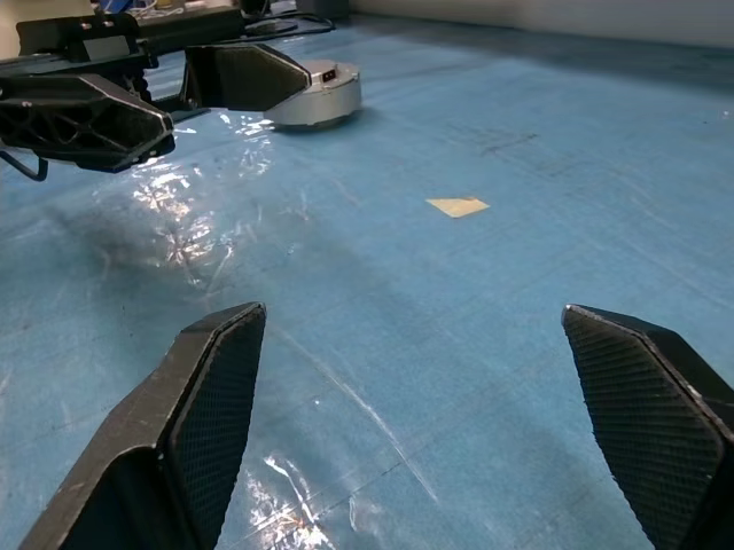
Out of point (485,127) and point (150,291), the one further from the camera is point (485,127).
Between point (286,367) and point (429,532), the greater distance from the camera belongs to point (286,367).
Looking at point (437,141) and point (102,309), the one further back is point (437,141).
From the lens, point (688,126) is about 33.0cm away.
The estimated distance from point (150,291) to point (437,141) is 23.6cm.
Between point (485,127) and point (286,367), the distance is 27.7cm.
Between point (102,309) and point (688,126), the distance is 40.7cm.
